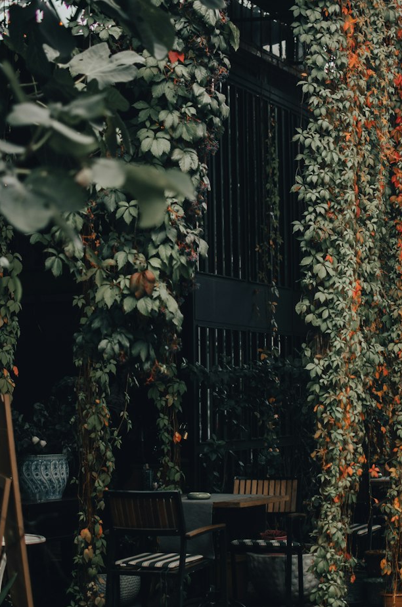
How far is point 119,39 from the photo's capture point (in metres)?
6.72

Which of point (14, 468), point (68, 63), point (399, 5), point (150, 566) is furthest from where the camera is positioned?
point (399, 5)

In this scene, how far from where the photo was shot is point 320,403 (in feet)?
23.6

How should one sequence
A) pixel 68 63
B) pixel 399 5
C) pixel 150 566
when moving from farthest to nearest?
pixel 399 5, pixel 150 566, pixel 68 63

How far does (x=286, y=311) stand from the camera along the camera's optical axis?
10.3 m

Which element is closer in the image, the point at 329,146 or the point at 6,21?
the point at 6,21

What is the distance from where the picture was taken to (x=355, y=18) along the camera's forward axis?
24.6 ft

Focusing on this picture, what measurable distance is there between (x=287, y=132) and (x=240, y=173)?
113 centimetres

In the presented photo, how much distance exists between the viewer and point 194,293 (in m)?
8.50

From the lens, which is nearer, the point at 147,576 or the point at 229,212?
the point at 147,576

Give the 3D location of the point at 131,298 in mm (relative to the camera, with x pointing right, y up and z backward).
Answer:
(-397, 26, -6557)

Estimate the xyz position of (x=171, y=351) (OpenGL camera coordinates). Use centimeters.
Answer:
(-18, -29, -686)

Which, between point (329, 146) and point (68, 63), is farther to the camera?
point (329, 146)

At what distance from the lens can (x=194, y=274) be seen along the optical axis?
7.32 metres

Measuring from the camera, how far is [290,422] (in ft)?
31.9

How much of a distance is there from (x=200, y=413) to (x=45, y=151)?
260 inches

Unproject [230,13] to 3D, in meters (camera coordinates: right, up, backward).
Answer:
(0.24, 2.41, -9.54)

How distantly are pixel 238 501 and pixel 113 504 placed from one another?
3.35ft

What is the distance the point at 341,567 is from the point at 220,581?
82 cm

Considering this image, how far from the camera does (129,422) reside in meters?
7.43

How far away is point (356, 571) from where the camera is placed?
8713mm

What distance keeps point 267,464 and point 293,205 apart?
2676 millimetres

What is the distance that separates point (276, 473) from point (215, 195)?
232 cm
